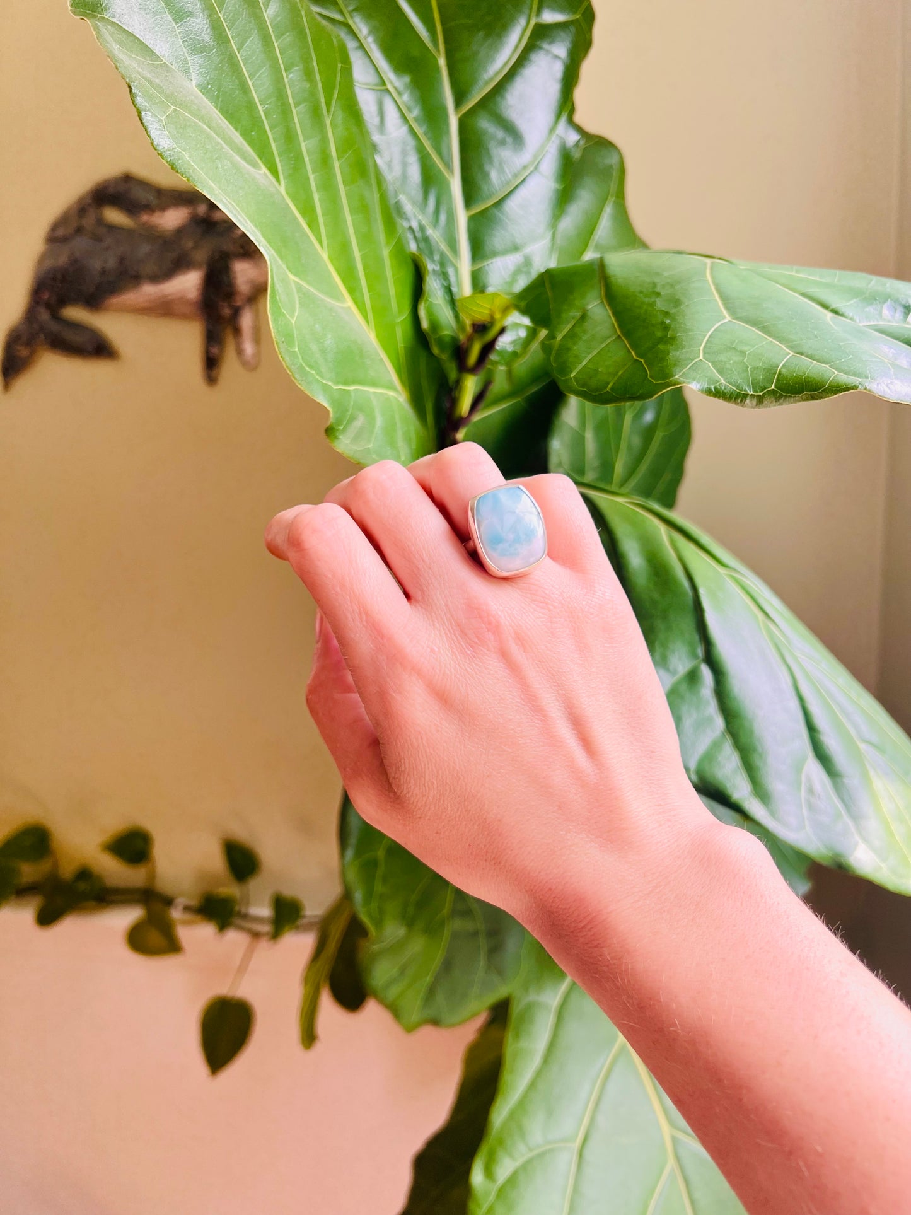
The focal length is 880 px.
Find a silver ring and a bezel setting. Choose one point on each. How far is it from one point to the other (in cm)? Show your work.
Silver ring: at (507, 531), depth ~ 21.1 cm
Bezel setting: at (479, 542), depth ~ 21.2 cm
Gap across the image ~ 0.7 cm
Depth gap = 21.2 - 21.1 = 0.1 cm
Distance = sqrt(gap across the image**2 + depth gap**2) = sqrt(0.7**2 + 0.1**2) = 0.7 cm
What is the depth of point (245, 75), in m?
0.221
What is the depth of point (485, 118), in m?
0.297
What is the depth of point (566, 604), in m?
0.224
